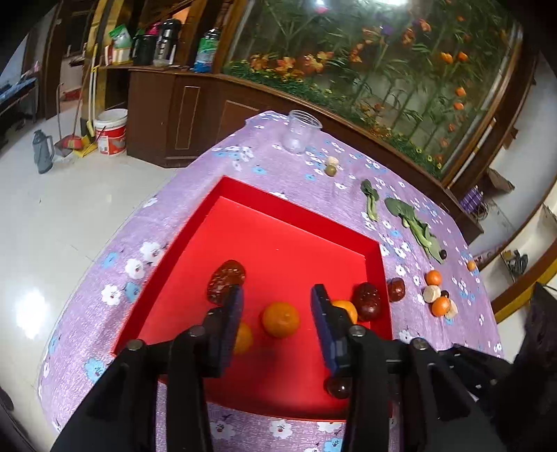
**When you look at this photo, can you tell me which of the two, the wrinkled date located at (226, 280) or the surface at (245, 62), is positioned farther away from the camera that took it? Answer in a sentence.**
The surface at (245, 62) is further.

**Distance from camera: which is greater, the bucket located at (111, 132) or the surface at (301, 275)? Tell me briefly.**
Farther: the bucket located at (111, 132)

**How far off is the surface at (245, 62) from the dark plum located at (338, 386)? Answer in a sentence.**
My estimate is 1.512 metres.

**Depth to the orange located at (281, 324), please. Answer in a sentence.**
The depth is 0.167 metres.

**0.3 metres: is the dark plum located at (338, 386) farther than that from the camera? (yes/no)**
no

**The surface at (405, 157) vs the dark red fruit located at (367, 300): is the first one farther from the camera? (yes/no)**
yes

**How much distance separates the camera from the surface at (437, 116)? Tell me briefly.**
Somewhere near 0.998 metres.

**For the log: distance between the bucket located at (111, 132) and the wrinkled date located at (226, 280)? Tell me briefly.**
Looks like 1.728 metres.

